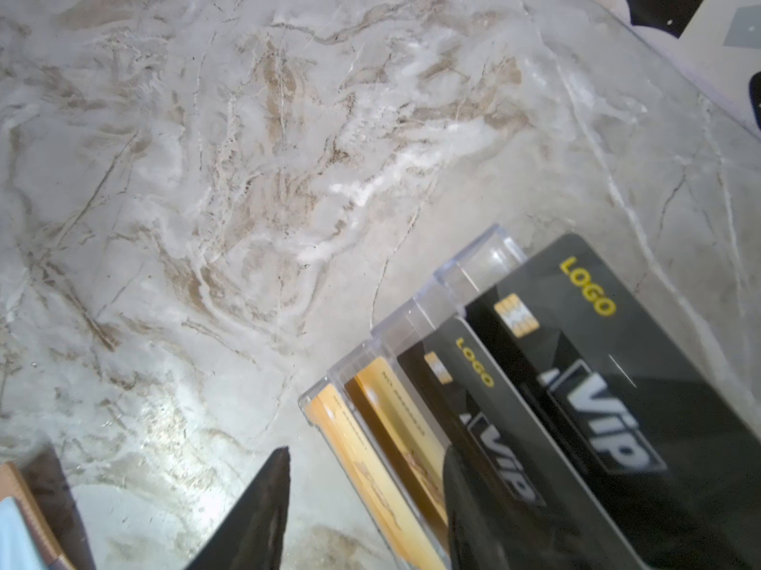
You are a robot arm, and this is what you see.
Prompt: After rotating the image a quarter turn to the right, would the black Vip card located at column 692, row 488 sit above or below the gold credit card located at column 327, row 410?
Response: below

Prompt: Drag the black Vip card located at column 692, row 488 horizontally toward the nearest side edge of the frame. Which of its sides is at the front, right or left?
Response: right

